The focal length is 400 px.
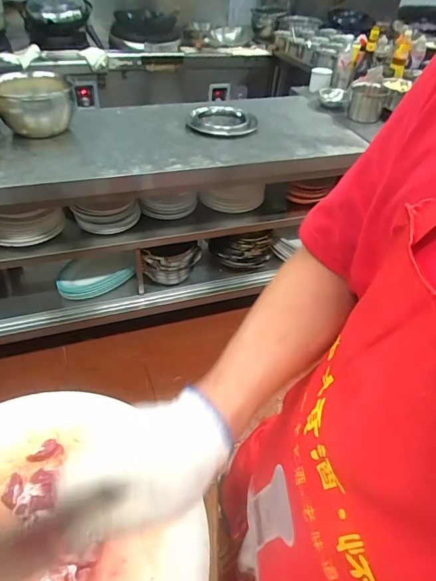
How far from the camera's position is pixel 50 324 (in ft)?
5.106

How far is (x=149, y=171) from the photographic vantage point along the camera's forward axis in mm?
1250

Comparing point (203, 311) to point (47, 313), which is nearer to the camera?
point (47, 313)

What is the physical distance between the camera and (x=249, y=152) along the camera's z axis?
1.361 metres

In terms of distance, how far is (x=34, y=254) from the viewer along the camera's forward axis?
1.417 m

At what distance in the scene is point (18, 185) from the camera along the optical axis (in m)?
1.158

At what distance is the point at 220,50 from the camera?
244.5 cm

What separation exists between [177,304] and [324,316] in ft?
4.429

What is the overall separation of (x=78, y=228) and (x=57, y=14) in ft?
5.204

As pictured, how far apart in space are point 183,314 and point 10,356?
0.717 m

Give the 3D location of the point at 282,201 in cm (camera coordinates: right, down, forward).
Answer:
(26.5, -37.0, 165.5)

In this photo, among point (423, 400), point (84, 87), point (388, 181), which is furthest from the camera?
point (84, 87)

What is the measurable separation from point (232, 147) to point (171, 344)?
85.1 centimetres

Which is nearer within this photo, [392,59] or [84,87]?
[392,59]

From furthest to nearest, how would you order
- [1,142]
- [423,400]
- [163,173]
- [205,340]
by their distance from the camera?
[205,340], [1,142], [163,173], [423,400]

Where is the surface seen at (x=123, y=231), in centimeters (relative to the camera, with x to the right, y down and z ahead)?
(-35.7, -22.3, 152.0)

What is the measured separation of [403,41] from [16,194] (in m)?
1.909

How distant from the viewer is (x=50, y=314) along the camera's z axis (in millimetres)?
1557

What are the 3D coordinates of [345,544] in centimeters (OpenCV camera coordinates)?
(8.2, 16.5, 25.9)

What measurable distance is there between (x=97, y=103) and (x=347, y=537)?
8.862ft

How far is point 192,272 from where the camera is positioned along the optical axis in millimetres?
1733

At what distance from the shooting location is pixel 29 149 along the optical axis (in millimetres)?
1352

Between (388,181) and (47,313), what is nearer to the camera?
(388,181)
